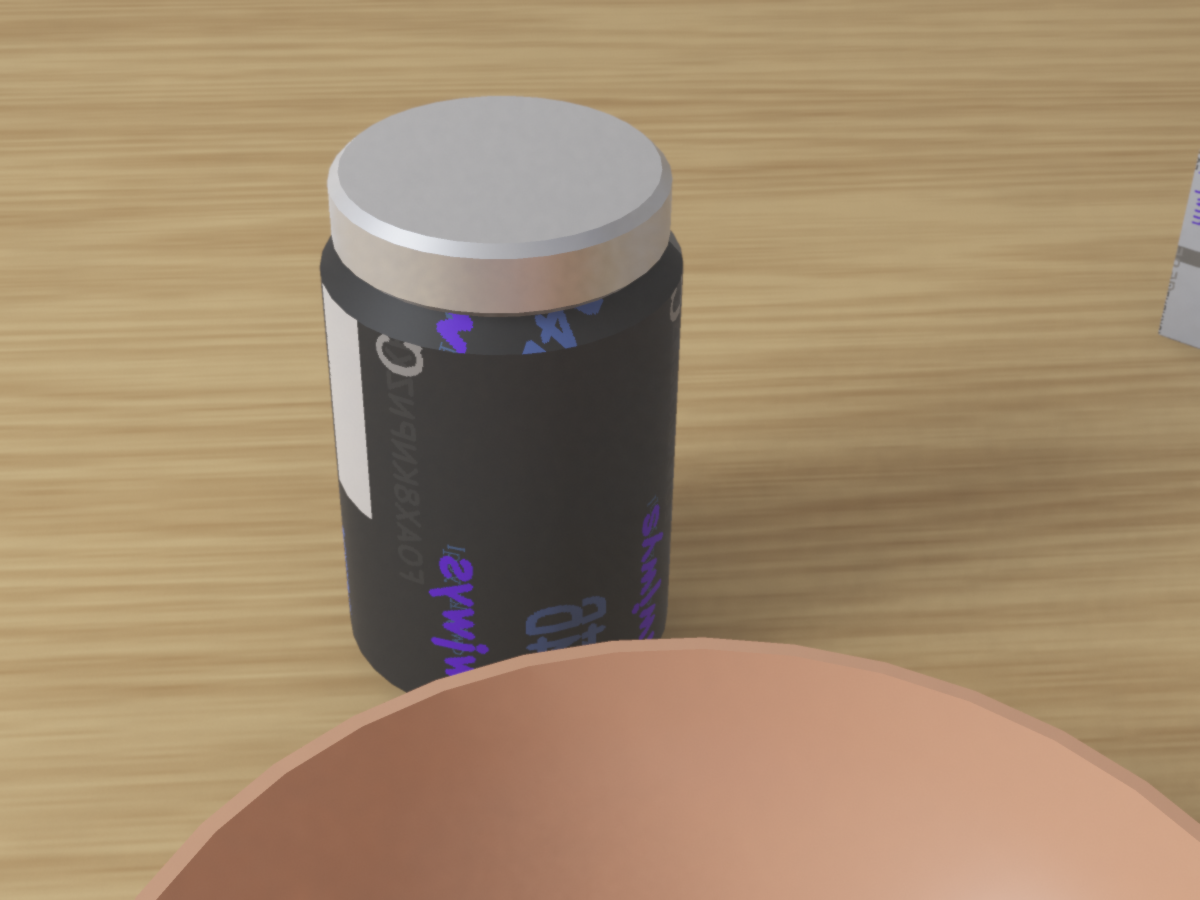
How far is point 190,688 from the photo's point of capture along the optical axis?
39.0cm

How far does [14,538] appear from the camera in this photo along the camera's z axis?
1.413 feet

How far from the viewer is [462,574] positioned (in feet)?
1.163

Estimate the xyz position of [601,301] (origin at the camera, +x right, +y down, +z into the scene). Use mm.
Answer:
(0, -27, 331)

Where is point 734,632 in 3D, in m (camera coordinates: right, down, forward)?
(0.030, 0.041, 0.407)

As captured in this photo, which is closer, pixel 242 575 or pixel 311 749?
pixel 311 749

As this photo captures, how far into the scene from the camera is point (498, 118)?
1.172ft

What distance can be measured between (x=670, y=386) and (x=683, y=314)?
0.540 ft

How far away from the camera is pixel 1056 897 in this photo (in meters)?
0.301

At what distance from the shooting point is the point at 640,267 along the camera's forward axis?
1.090 feet

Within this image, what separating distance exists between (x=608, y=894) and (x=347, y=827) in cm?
5.0

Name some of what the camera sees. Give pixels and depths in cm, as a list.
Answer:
- jar (502,382): 32.7 cm

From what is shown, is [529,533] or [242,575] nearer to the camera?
[529,533]

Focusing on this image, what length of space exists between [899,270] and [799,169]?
7.0 centimetres

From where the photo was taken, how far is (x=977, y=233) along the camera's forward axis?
56.0 centimetres

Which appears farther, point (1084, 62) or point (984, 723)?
point (1084, 62)

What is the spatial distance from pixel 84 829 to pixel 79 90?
353 mm

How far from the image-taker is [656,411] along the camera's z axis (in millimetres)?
352
